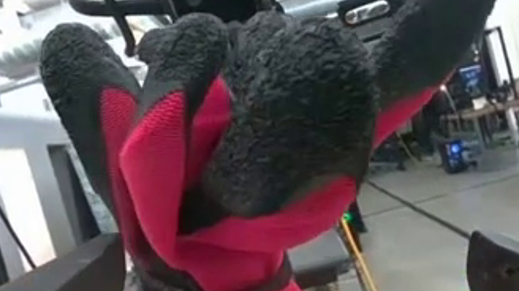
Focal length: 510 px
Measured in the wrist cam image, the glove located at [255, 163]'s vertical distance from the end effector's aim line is 0.017 metres up.
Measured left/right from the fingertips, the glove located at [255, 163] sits 0.009 metres to the left.
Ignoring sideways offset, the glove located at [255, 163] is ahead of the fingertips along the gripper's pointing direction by 0.009 metres.
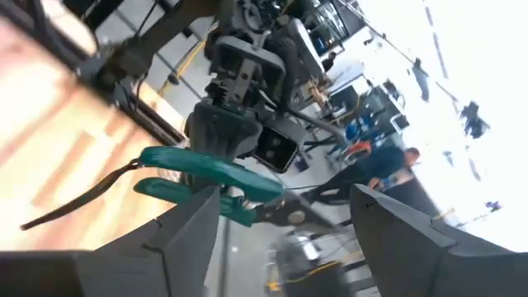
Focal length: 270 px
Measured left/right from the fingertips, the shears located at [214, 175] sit 0.042 metres to the left.
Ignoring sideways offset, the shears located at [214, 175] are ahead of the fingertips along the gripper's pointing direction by 0.064 metres.
